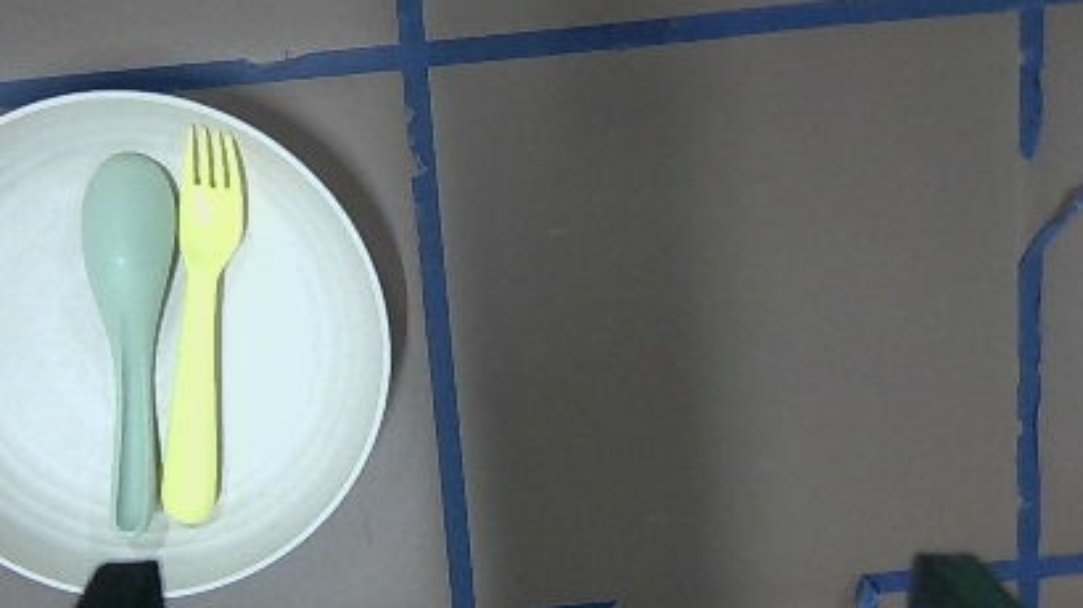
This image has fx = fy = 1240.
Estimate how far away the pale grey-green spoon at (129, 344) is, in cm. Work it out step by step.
Actual size ≈ 15.1 cm
Edge pixels: (129, 154), (129, 530)
Apparent size = 530 - 154 = 376 px
Distance = focal length · actual size / apparent size = 1240 · 15.1 / 376 = 49.8 cm
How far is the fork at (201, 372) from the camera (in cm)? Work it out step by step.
Actual size ≈ 15.8 cm
Edge pixels: (192, 522), (217, 132)
Apparent size = √((217 - 192)² + (522 - 132)²) = 391 px
Distance = focal length · actual size / apparent size = 1240 · 15.8 / 391 = 50.1 cm
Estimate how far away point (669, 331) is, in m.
0.507
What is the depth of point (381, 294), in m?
0.473
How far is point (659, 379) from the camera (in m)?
0.510
